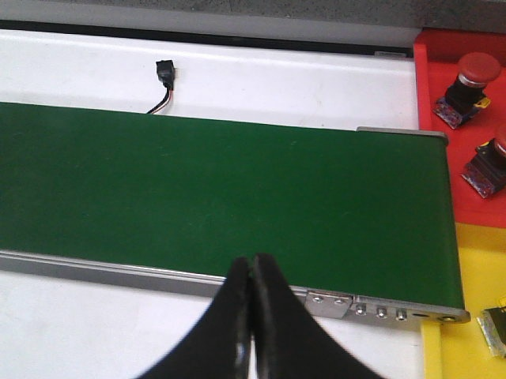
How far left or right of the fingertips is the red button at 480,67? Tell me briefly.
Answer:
Approximately 0.216 metres to the right.
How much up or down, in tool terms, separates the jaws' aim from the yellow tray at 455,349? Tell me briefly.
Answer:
0.173 metres down in the wrist view.
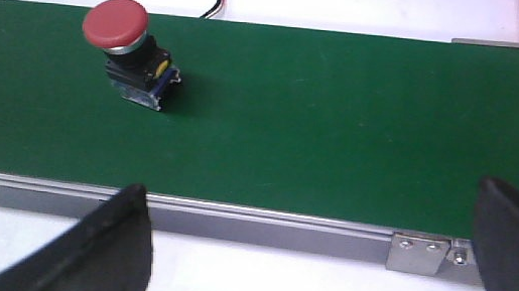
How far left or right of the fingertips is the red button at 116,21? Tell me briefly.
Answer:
Approximately 0.116 metres to the left.
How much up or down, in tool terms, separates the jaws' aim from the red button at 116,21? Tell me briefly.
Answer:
0.003 metres up in the wrist view.
